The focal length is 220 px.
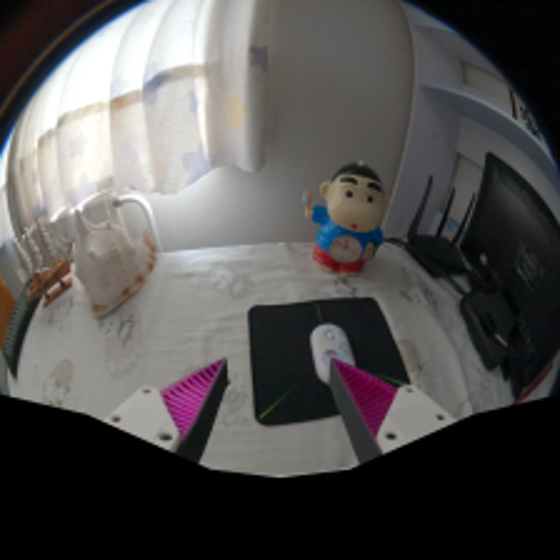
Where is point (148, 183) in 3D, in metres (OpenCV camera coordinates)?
(-0.352, -0.255, 0.466)

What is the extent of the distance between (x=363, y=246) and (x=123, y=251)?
46.4 cm

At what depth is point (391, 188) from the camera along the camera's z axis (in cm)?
67.3

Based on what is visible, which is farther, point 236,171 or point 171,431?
point 236,171

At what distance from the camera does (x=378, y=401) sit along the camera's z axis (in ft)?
0.297

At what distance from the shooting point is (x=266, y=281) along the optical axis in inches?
16.70

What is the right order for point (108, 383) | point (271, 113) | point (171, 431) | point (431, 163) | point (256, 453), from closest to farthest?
1. point (171, 431)
2. point (256, 453)
3. point (108, 383)
4. point (271, 113)
5. point (431, 163)

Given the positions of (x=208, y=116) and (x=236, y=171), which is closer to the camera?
(x=208, y=116)

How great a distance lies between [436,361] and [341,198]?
1.146 feet

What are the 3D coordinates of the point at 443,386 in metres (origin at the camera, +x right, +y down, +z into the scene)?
(0.299, 0.196, 0.273)

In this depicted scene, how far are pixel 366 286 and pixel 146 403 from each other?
43.4cm

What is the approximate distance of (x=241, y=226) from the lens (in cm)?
73.5

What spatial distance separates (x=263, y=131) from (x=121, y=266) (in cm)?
43.8

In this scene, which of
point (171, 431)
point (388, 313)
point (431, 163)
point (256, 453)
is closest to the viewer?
point (171, 431)

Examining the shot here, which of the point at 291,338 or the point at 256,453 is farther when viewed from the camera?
the point at 291,338

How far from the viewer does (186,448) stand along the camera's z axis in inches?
2.43

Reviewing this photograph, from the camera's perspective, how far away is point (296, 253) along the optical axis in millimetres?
490

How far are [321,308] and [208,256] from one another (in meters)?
0.265

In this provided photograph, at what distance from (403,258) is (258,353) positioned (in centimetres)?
44.7

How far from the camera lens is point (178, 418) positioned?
76 millimetres

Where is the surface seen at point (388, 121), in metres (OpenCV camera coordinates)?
(0.343, -0.499, 0.485)

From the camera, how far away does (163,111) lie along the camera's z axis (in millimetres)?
307

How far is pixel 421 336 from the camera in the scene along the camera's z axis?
35.2 cm
